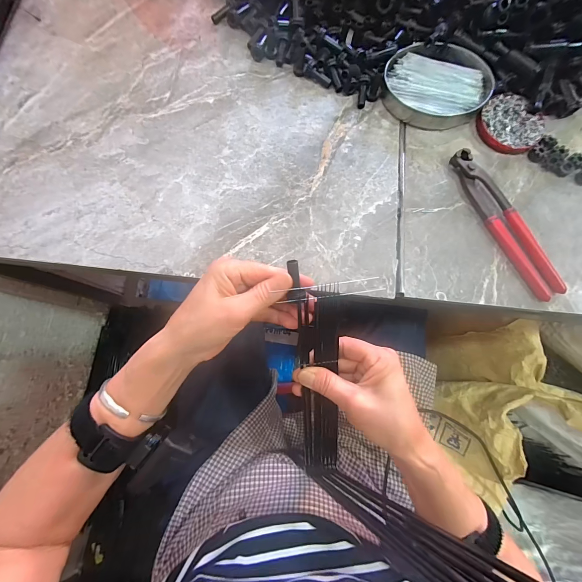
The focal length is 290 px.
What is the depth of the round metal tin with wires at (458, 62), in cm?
38.0
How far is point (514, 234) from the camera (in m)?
0.34
